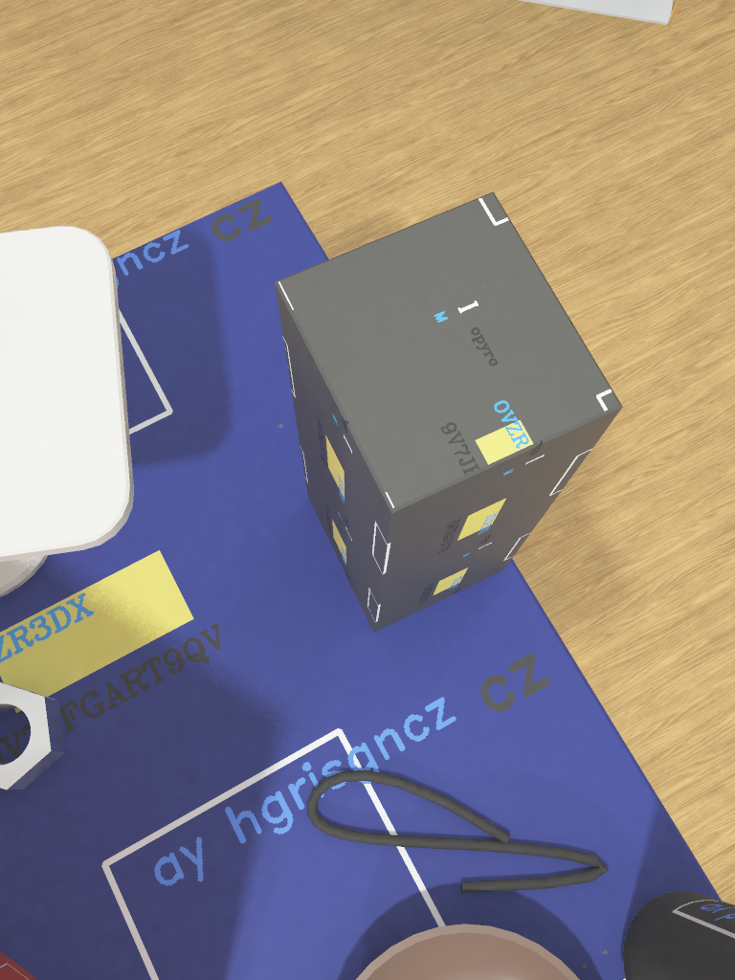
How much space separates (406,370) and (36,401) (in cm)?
13.4

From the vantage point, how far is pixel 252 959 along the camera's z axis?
1.231 feet

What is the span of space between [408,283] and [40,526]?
0.138m

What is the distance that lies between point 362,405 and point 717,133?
162.9 centimetres

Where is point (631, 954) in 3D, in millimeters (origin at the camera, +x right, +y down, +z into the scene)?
(103, 182, 363)

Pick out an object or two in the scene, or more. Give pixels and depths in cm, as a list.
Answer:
- box (435, 403): 23.5 cm

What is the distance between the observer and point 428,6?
169.2 cm

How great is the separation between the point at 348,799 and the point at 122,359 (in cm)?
20.7

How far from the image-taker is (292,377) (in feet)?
0.974

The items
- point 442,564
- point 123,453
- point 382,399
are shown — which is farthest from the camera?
point 442,564

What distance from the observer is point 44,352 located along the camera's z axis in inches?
12.09

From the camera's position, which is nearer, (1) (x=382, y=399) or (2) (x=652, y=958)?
(1) (x=382, y=399)

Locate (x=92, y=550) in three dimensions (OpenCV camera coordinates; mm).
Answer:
(-126, 28, 424)

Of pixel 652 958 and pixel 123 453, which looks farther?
pixel 652 958

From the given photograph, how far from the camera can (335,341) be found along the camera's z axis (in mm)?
240

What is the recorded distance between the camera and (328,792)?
0.395 m

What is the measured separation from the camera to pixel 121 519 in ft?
0.959

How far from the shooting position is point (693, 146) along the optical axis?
5.284 feet
